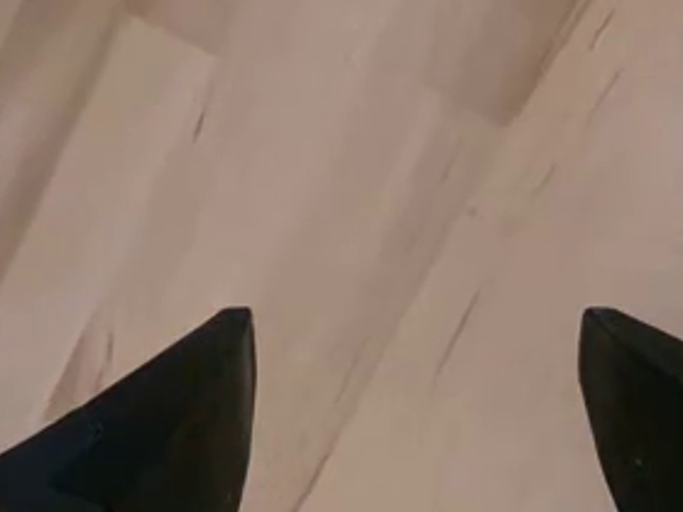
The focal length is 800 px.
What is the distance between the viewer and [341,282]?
0.704 ft

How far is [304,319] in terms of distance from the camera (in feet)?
0.720

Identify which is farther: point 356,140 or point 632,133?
point 356,140

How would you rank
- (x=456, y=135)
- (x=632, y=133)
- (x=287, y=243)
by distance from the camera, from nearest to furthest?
(x=632, y=133), (x=456, y=135), (x=287, y=243)

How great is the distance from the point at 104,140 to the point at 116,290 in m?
0.049

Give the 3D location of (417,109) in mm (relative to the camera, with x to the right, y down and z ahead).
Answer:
(20, -38, 206)

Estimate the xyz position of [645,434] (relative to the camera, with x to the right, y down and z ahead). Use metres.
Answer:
(0.034, 0.020, 0.089)

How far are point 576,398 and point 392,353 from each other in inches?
1.85

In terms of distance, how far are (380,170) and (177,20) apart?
8.8cm

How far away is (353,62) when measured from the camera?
215mm

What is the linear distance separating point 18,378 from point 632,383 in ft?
0.759

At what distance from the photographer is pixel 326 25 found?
8.67 inches

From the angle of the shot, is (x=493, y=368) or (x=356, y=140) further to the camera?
(x=356, y=140)

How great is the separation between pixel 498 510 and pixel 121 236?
0.140 m

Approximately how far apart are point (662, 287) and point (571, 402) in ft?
0.110

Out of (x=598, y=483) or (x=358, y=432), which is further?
(x=358, y=432)

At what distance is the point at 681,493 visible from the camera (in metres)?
0.082

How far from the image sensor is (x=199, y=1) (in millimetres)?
243

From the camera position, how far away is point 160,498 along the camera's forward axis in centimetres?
6.8

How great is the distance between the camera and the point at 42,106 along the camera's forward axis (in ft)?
0.896

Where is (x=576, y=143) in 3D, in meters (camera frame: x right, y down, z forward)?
(0.056, -0.027, 0.186)

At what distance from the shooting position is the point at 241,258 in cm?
23.0

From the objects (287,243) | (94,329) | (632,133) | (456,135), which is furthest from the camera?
(94,329)
